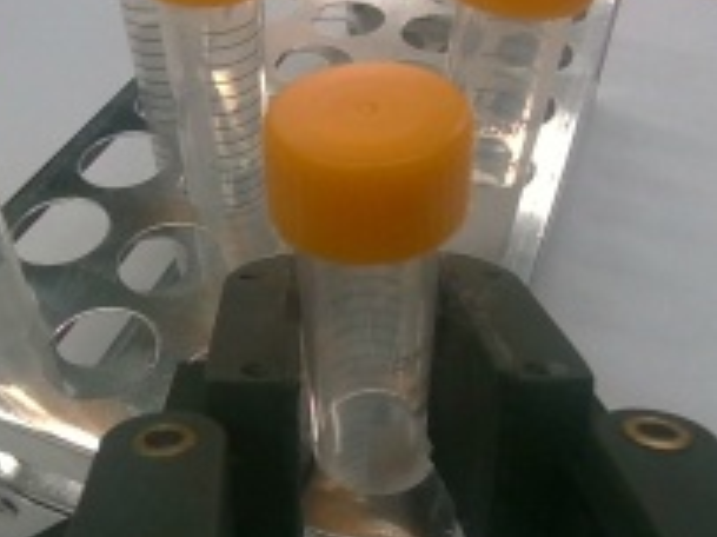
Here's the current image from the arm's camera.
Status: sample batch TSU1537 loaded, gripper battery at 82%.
please estimate depth for the orange-capped centrifuge tube seen at <365, 259>
Report lengths in centimetres. Digits only. 7.0
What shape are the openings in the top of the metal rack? Round holes
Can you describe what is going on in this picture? A dark gripper is holding a clear plastic tube with a screw cap between its two jaws. Behind it is a shiny metal rack with more tubes standing in it. The rack rests on a pale surface.
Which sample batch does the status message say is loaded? The loaded sample batch is TSU1537.
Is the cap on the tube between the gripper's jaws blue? No, the cap on that tube is orange.
depth of the metal tube rack seen at <58, 376>
Report lengths in centimetres. Digits only. 11.9
